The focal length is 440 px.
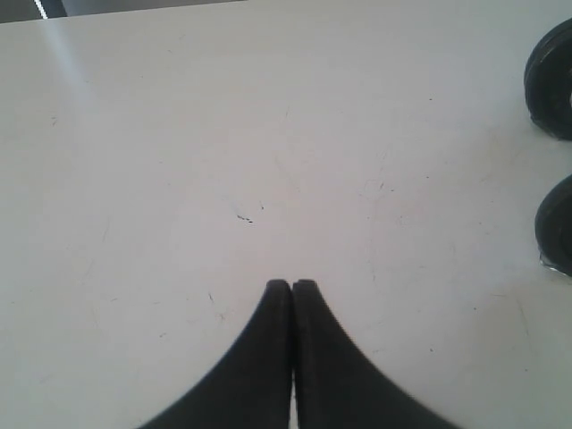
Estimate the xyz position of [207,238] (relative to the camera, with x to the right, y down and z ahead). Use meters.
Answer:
(-0.055, 0.031, 0.313)

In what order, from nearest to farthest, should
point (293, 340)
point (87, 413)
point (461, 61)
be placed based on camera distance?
point (293, 340)
point (87, 413)
point (461, 61)

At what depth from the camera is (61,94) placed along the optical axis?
1.612 ft

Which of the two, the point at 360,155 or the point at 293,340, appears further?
the point at 360,155

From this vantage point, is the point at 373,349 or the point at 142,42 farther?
the point at 142,42

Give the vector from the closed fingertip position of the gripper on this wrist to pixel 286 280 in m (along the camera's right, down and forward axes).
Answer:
(0.000, 0.023, 0.161)

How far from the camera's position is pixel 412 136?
38.7 cm

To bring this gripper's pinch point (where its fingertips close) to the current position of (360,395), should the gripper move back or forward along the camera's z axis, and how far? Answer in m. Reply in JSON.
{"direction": "back", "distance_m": 0.053}

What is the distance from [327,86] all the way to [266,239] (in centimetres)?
22.1

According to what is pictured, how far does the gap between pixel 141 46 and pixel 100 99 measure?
132 millimetres

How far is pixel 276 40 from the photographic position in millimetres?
559

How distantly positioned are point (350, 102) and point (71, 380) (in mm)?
328

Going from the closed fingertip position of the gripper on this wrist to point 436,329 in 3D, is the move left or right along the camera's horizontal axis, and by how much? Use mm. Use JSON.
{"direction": "right", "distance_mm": 84}

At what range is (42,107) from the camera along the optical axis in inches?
18.56

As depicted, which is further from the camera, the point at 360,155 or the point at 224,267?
the point at 360,155

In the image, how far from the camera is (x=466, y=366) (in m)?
0.233

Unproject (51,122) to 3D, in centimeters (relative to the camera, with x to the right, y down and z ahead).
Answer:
(-23.5, -7.2, 44.8)

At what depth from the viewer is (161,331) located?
26.1 cm

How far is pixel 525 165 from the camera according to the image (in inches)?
13.73

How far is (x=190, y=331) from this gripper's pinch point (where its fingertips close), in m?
0.158

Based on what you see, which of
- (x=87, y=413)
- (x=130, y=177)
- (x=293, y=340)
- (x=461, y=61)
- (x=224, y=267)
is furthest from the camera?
(x=461, y=61)

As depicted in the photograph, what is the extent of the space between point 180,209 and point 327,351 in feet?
0.894

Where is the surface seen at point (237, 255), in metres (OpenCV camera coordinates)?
(-0.032, 0.041, 0.300)

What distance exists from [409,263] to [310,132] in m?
0.165

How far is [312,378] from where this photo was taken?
2.87 inches

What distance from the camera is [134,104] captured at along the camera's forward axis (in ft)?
1.522

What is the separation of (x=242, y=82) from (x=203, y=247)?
238mm
